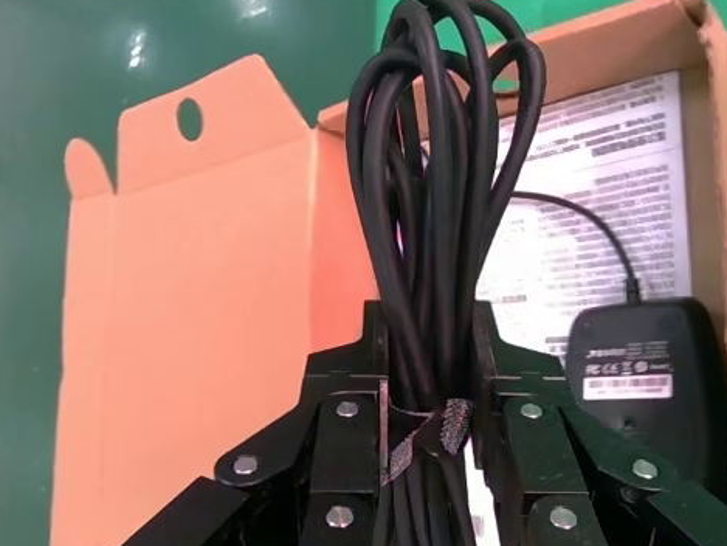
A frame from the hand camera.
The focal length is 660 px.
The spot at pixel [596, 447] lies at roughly 11.0 cm from the camera.
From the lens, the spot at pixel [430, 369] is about 14.8 cm away.
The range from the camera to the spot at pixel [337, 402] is 12.0 cm.
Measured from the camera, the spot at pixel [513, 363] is 13.8 cm away.
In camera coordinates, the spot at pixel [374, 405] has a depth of 12.0 cm.
